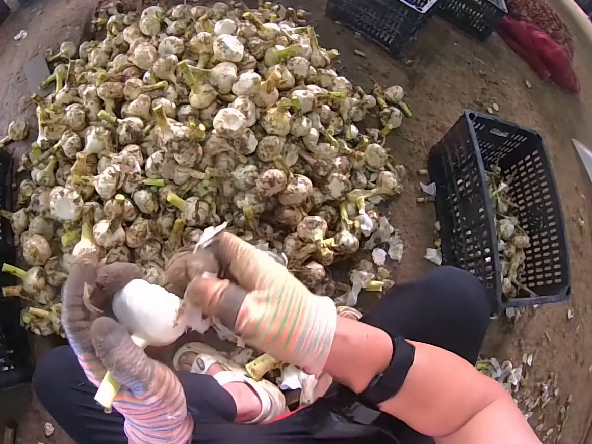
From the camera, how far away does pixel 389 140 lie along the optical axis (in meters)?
0.83

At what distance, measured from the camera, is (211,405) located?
0.45 metres

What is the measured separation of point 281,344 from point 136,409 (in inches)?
4.30

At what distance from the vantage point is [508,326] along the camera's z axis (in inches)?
29.45

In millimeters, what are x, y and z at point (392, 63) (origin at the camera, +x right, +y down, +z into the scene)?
(333, -523, 906)

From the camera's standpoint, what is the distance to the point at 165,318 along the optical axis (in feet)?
0.62

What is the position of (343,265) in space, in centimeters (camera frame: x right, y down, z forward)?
(11.0, 9.6, 71.0)

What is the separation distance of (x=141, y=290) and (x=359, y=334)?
0.16 m

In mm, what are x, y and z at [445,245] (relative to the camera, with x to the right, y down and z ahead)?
(395, 49, 756)

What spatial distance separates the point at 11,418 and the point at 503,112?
1779mm

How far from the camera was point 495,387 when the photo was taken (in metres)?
0.22

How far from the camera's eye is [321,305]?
8.54 inches

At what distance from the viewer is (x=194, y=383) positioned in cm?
48.4

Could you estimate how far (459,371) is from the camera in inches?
8.97

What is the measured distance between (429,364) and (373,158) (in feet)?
1.95

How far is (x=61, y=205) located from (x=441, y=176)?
868mm

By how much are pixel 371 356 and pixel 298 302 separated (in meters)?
0.08

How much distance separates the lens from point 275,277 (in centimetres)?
21.0
